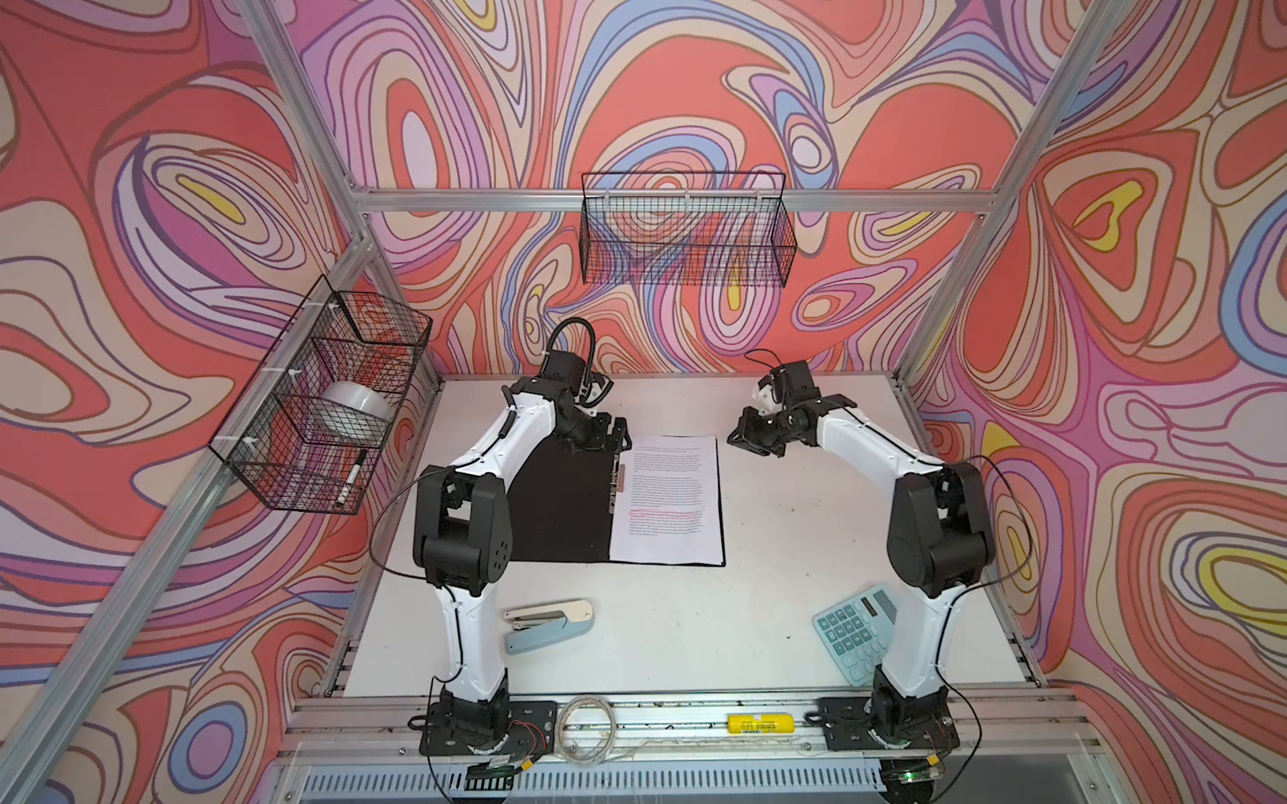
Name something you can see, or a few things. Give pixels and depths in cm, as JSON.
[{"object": "coiled clear cable", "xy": [603, 754], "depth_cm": 71.5}, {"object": "white tape roll", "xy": [357, 394], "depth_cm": 75.4}, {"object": "blue white stapler", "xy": [545, 623], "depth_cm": 82.3}, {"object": "aluminium base rail", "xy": [1010, 724], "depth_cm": 76.4}]
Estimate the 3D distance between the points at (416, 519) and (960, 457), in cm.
106.4
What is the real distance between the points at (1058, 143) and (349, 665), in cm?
146.5
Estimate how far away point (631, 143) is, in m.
0.876
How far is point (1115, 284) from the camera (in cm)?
70.7
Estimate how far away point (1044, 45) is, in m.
0.771
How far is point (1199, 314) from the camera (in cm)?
59.7
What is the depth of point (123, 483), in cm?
53.0
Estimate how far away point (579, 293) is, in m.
1.106
